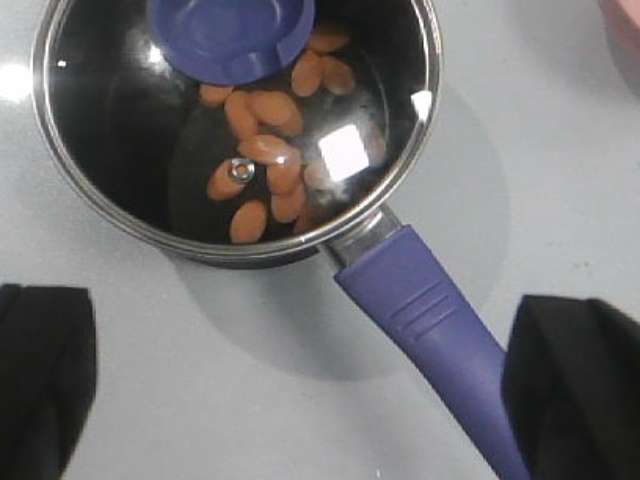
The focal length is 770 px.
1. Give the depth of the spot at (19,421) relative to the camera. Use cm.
Roughly 8.0 cm.
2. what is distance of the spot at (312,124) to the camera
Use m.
Roughly 0.380 m.
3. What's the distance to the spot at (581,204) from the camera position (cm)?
The depth is 40.4 cm.
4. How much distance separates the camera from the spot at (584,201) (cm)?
Roughly 40.5 cm.
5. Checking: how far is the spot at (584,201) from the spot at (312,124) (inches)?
They're about 5.8 in apart.
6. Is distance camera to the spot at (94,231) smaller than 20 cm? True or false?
False.
